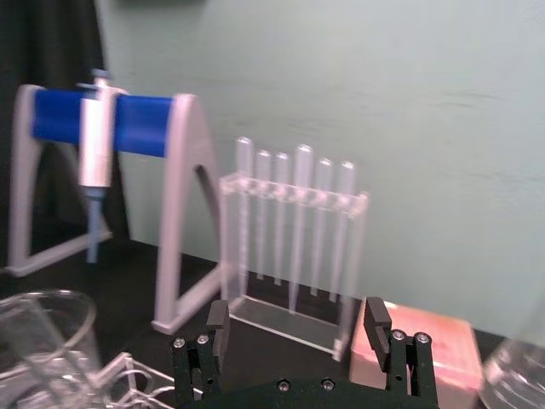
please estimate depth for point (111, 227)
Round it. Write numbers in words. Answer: Ninety-two centimetres
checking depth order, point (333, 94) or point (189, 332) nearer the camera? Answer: Point (189, 332)
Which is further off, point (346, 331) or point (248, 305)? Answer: Point (248, 305)
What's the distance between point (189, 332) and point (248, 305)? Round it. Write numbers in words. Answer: Eight centimetres
